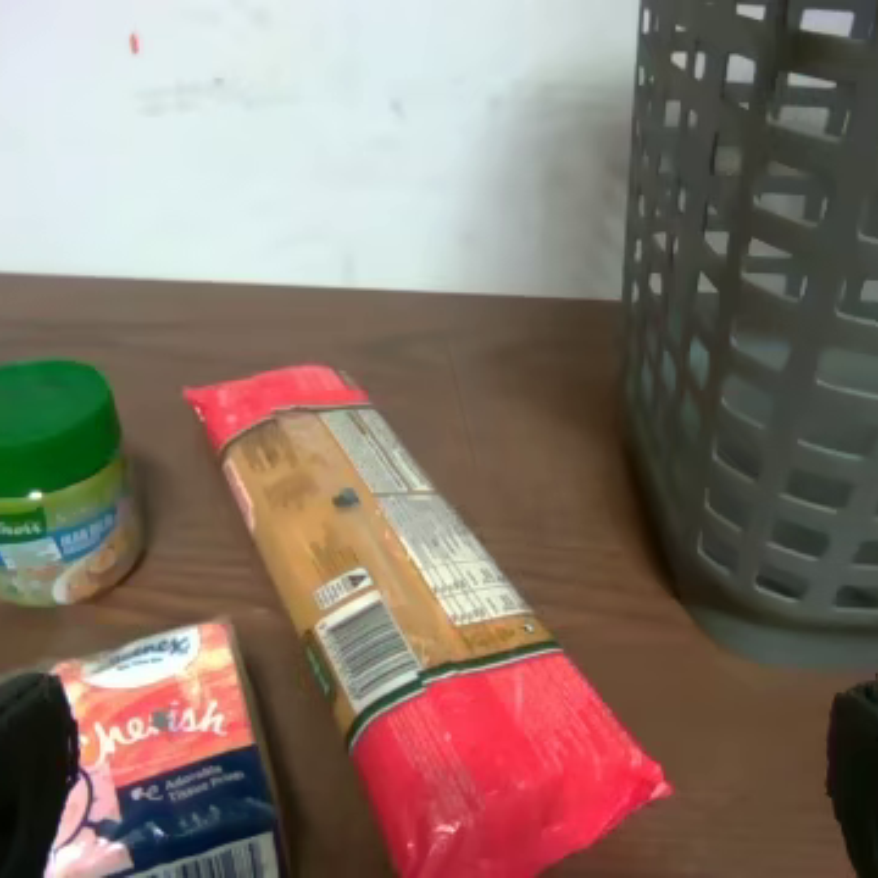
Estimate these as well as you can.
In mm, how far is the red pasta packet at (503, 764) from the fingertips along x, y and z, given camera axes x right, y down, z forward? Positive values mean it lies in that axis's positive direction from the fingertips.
[17, 65, 145]

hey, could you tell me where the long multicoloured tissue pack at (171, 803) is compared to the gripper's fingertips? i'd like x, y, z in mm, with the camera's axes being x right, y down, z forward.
[-71, 59, 106]

